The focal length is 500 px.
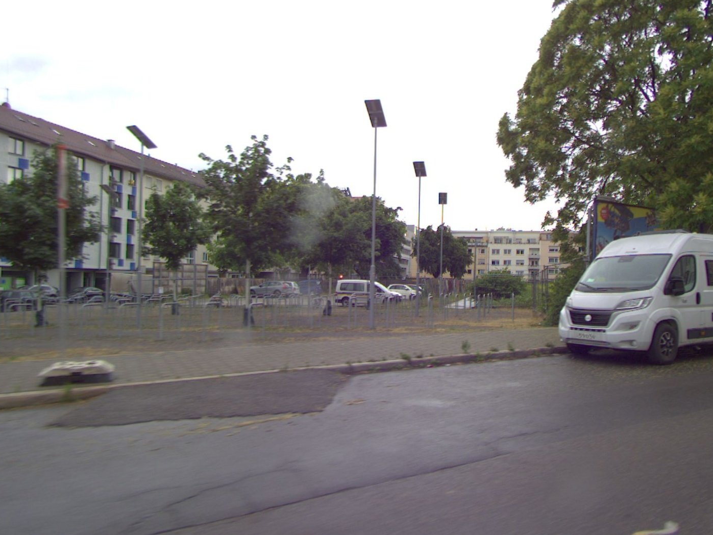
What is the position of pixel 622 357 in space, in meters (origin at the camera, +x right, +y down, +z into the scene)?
(5.16, 1.67, 9.47)

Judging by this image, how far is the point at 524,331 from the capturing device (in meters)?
12.3

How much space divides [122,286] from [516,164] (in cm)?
3617

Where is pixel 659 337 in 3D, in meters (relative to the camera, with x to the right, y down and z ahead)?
(5.56, 1.23, 8.92)

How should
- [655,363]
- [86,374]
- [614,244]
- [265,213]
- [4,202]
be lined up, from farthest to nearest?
[4,202] → [265,213] → [614,244] → [655,363] → [86,374]

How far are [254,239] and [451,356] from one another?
28.9 ft

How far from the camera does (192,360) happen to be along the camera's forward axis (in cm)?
871

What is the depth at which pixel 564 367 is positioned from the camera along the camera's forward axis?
861 centimetres

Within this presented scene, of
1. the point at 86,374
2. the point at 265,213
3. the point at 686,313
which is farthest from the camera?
the point at 265,213

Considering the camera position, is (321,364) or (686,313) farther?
(686,313)

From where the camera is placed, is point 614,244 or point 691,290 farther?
point 614,244

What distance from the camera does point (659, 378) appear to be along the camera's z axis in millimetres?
7577

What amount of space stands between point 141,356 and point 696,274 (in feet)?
34.9

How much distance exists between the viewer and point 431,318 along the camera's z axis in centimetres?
1758

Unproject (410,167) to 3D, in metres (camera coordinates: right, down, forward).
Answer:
(2.42, -4.33, 22.56)

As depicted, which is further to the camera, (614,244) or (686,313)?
(614,244)

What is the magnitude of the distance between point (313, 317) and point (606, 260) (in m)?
11.1

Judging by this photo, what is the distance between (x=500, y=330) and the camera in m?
12.5

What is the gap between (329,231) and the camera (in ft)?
72.6

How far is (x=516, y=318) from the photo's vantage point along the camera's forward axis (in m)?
16.8

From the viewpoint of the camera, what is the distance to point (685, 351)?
9966 mm

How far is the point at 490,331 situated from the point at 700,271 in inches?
183

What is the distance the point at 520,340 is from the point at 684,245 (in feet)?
12.1
